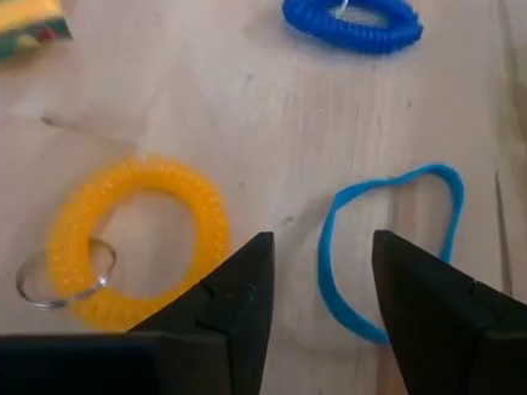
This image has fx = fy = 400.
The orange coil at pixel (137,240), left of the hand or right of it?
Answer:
left
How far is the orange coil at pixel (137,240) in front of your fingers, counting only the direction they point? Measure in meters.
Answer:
0.009
